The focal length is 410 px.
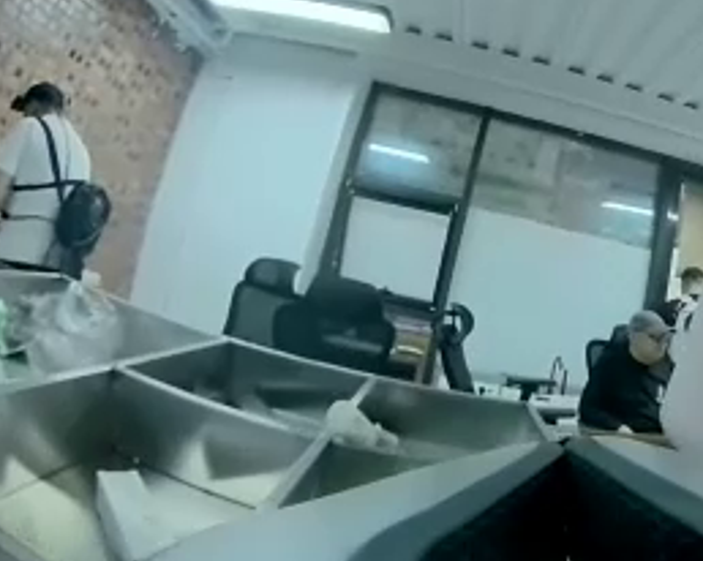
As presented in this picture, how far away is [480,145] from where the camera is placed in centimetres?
293.0

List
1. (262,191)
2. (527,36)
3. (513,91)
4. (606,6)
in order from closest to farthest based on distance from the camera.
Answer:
(606,6), (527,36), (513,91), (262,191)

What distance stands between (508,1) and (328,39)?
1.427 metres

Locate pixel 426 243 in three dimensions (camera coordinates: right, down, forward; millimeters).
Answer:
(541, -270, 3085)

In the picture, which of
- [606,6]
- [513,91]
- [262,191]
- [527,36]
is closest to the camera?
[606,6]

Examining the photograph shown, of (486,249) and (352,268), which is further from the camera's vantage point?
(352,268)

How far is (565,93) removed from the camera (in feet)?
7.778

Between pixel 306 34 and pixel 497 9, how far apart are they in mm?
1504

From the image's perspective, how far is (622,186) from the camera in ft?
8.608

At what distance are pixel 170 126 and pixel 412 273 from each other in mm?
2198

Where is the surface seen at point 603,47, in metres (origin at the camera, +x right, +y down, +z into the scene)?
(1.442, -1.461, 1.940)

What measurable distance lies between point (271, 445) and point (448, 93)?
310.1 cm

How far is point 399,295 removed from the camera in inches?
124.74

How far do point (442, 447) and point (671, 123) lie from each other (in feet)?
9.647

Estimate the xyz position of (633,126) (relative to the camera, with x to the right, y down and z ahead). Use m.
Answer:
(2.014, -1.150, 2.401)

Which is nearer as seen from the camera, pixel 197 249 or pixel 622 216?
pixel 622 216

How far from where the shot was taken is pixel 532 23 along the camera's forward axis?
2027 millimetres

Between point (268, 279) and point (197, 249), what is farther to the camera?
point (197, 249)

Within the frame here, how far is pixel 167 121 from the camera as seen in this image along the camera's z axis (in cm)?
323.5

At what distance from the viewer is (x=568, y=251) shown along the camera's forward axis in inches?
108.60

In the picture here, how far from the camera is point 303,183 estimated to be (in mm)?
3015

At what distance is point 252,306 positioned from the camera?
7.297 feet

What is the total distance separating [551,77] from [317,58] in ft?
5.854
